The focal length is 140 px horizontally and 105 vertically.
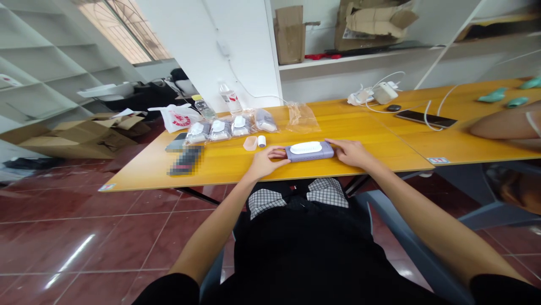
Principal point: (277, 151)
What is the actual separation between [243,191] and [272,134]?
31.0cm

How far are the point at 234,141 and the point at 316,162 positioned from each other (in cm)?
34.0

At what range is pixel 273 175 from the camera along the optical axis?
0.425 meters

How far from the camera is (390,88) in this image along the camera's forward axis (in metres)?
0.599

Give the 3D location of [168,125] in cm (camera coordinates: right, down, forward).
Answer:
(-53.9, -16.9, 66.8)

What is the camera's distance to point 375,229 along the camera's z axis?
0.463 m

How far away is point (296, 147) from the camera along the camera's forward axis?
404 mm

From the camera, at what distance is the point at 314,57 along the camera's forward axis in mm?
625

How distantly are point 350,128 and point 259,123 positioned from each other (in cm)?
35.6

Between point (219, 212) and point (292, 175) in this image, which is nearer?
point (219, 212)

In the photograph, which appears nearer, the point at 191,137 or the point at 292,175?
the point at 292,175

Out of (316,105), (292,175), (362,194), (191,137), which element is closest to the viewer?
(292,175)

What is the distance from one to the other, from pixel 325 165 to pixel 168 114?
2.539ft

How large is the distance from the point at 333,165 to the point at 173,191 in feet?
5.272

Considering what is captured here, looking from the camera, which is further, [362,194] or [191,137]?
[191,137]

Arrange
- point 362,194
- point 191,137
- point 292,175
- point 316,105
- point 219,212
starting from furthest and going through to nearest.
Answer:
1. point 316,105
2. point 191,137
3. point 362,194
4. point 292,175
5. point 219,212

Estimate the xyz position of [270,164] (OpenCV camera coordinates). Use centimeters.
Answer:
(-2.2, 4.8, 36.6)

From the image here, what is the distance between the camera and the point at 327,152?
1.325 ft

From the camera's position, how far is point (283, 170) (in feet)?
1.401

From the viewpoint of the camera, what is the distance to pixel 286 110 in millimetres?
719

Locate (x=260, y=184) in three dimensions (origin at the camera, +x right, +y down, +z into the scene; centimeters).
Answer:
(-7.1, 18.0, 55.2)

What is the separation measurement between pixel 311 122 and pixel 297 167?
270mm

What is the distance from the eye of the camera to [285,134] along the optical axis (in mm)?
541
